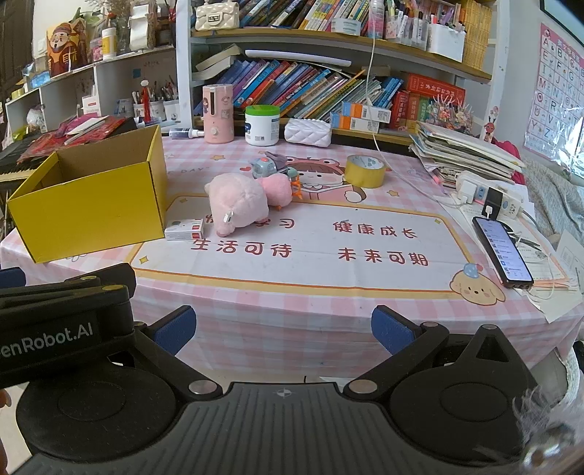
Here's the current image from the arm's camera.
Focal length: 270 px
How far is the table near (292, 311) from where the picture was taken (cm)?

around 29 centimeters

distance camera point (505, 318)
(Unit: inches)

around 11 inches

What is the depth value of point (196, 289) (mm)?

around 300 millimeters

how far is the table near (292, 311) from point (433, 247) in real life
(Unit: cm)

around 25 centimeters

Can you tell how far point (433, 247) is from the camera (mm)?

around 379 millimeters

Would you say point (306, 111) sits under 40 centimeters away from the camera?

no

